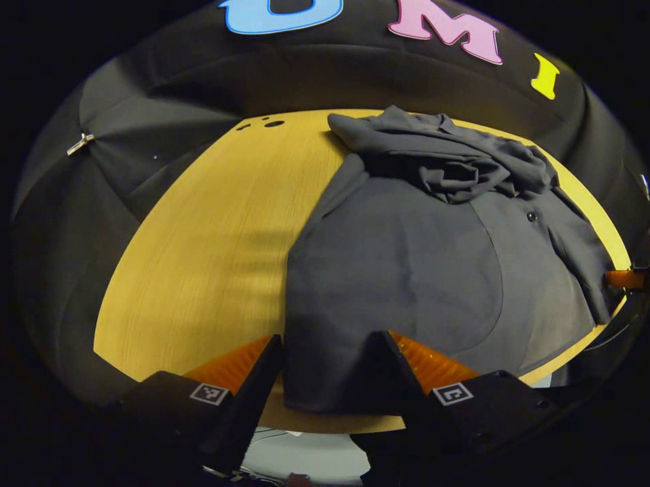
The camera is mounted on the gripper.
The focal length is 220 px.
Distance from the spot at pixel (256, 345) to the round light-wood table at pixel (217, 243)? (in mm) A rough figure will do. 133
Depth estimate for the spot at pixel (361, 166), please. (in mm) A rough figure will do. 257
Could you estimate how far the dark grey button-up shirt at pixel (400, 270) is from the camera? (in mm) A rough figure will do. 168
